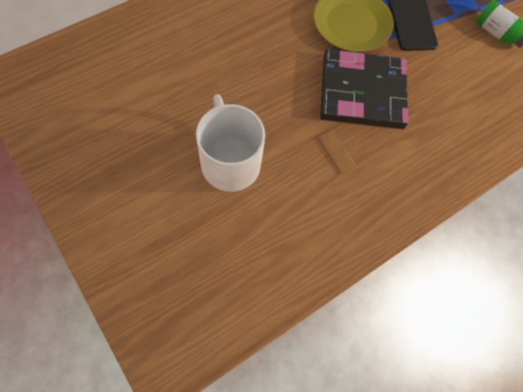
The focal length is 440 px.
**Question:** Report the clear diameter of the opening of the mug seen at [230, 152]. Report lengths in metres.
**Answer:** 0.090

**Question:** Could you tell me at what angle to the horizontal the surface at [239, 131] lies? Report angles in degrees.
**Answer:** 90

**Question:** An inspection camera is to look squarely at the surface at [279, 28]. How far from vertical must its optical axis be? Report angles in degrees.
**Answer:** 0

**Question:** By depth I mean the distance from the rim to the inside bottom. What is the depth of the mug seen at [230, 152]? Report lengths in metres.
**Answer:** 0.095

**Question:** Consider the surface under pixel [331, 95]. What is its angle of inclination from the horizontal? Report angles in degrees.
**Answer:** 0

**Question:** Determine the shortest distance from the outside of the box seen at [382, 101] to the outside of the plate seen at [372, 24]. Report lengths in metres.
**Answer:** 0.005

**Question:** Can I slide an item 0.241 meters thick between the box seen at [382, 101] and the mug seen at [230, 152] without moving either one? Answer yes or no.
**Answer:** No.

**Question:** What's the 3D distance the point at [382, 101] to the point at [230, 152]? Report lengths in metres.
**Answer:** 0.271

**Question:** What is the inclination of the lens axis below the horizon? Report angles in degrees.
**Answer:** 69

